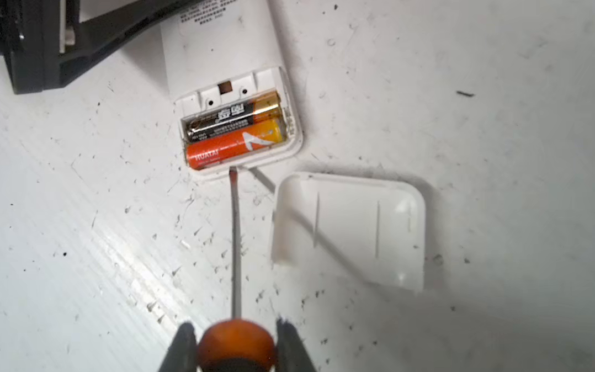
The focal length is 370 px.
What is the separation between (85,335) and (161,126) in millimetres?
95

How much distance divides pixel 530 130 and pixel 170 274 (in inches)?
6.02

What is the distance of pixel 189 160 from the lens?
157 mm

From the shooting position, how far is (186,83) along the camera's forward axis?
158mm

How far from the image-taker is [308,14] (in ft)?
0.560

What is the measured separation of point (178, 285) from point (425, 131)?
0.120m

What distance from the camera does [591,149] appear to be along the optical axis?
0.494ft

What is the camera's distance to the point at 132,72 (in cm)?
17.9

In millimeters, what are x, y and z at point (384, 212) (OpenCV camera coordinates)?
(31, 8, 149)

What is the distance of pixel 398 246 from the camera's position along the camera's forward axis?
14.9cm

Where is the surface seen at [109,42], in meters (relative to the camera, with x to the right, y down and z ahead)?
(-0.074, -0.053, 0.131)

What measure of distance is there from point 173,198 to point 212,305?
47mm

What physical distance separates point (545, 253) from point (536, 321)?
0.84 inches

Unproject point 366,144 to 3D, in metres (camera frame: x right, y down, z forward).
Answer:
(0.027, -0.017, 0.160)

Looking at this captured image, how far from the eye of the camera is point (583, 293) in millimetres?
146

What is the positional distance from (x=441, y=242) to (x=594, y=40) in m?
0.093

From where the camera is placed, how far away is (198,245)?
0.164 metres

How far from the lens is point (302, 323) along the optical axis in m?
0.155
